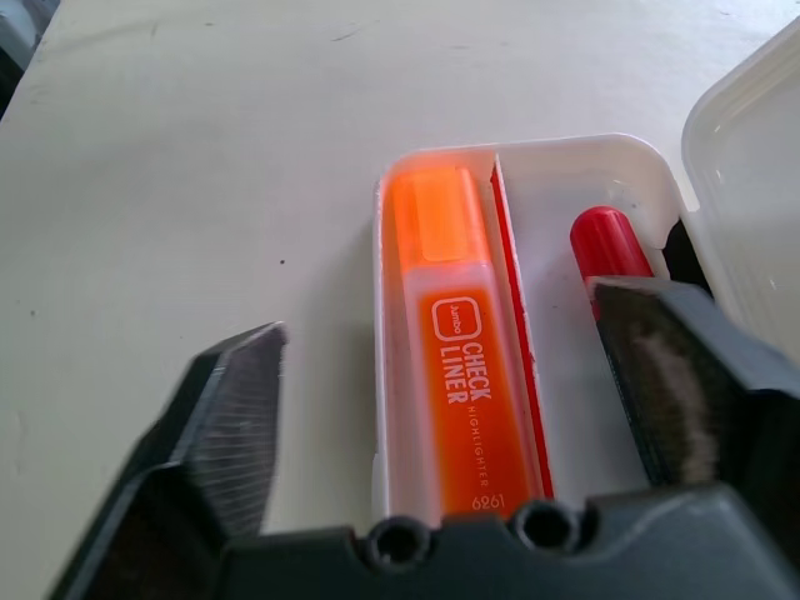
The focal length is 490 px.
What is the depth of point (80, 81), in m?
0.20
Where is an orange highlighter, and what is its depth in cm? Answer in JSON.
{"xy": [455, 349], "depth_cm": 12.2}
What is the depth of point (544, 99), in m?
0.18
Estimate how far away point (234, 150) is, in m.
0.18
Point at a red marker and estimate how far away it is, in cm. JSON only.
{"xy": [608, 245], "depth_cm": 13.3}
